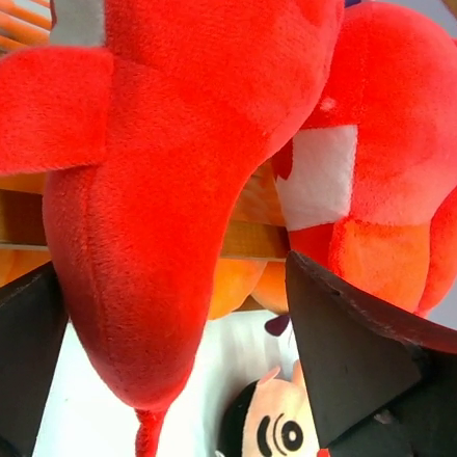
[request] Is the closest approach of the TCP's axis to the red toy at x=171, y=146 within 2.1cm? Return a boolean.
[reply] False
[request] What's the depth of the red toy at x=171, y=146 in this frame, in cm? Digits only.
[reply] 11.4
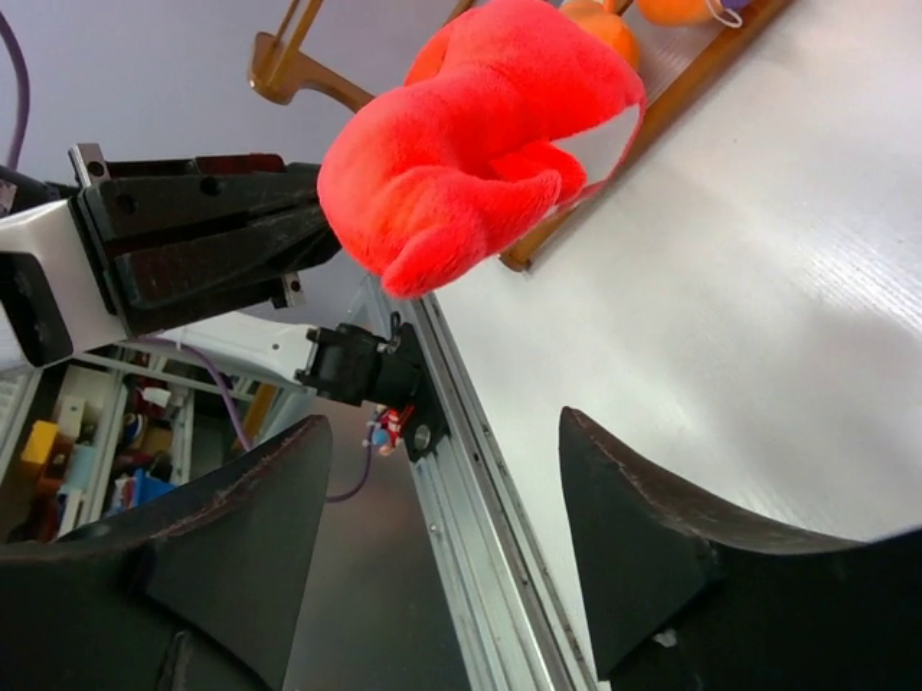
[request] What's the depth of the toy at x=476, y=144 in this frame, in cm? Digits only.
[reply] 18.2
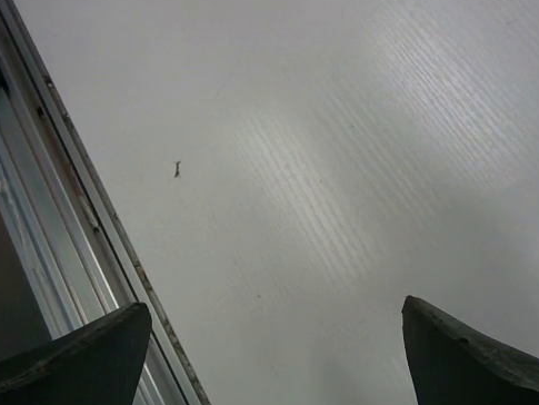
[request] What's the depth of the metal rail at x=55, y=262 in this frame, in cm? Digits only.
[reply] 39.1
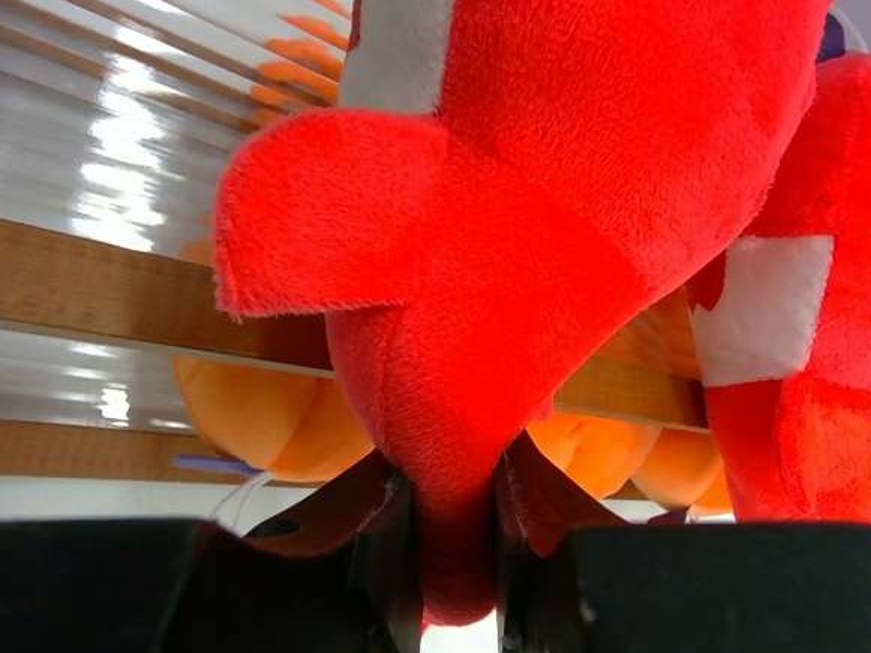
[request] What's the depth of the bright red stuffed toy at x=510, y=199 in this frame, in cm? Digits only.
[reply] 10.2
